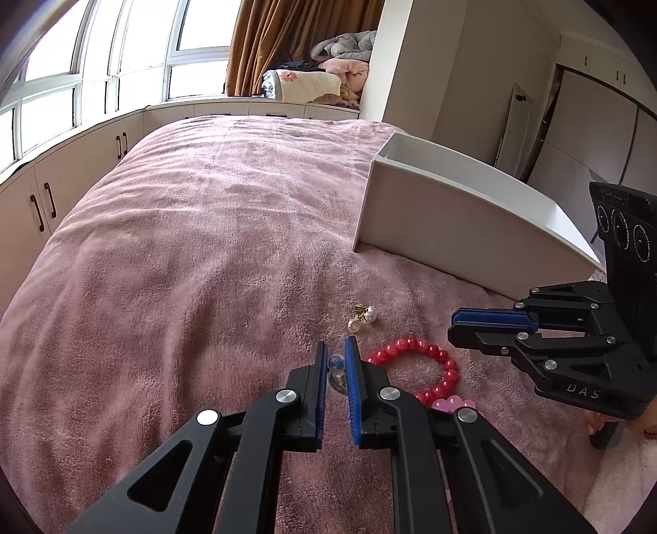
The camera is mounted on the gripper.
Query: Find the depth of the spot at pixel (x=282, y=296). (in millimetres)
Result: 179 mm
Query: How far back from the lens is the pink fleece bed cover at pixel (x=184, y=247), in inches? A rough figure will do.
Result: 7 in
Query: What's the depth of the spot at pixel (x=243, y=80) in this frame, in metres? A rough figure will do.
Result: 1.36 m
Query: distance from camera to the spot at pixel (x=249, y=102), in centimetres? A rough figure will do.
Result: 120 cm
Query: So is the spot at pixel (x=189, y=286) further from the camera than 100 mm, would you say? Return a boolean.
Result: True
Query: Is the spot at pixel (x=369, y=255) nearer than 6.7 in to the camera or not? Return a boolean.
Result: False
